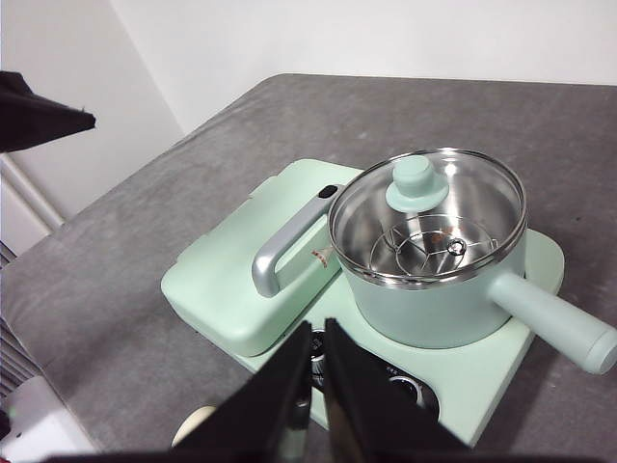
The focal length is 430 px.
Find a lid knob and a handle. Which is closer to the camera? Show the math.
Lid knob: pixel (418, 188), depth ≈ 32.6 cm
Handle: pixel (581, 337), depth ≈ 26.3 cm
Compare the depths: 26.3 < 32.6
Answer: handle
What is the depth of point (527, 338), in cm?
34.7
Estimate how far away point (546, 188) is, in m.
0.531
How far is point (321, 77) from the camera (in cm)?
100.9
